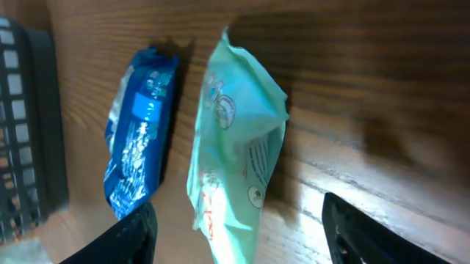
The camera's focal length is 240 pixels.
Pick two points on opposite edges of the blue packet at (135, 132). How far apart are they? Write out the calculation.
True size ≈ 5.2 cm
Edge pixels: (106, 128), (166, 138)
Size in the image = √((166 − 106)² + (138 − 128)²) = 61 px
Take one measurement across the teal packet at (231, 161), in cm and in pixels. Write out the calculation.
True size ≈ 9.5 cm
Edge pixels: (211, 248), (255, 58)
Size in the image = √((255 − 211)² + (248 − 58)²) = 195 px
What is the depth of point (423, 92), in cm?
9.4
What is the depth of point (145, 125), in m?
0.176
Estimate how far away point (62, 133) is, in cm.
39.5
